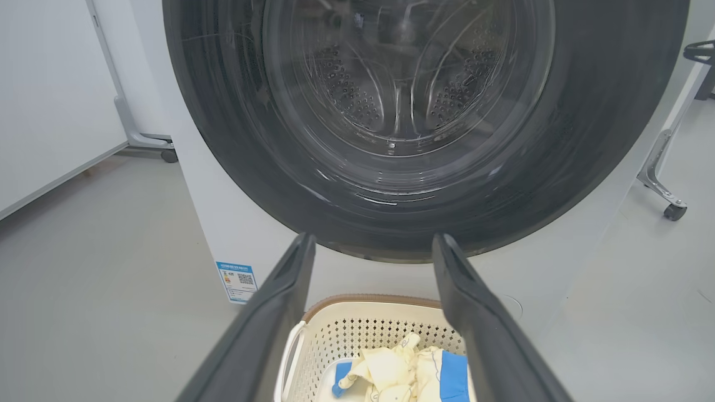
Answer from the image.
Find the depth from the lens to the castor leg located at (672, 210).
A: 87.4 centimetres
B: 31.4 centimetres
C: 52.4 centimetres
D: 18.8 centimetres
A: 87.4 centimetres
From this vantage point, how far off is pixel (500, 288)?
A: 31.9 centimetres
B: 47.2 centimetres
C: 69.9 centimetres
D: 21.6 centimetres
B: 47.2 centimetres
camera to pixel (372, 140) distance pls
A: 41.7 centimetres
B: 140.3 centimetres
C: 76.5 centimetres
A: 41.7 centimetres
